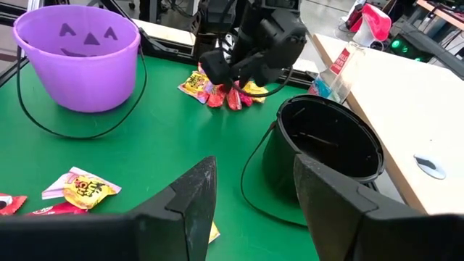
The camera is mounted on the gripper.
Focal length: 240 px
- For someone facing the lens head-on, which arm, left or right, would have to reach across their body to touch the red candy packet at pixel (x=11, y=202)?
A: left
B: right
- A
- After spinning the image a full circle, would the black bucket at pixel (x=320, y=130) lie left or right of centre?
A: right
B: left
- A
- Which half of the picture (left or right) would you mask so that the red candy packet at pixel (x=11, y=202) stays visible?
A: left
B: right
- B
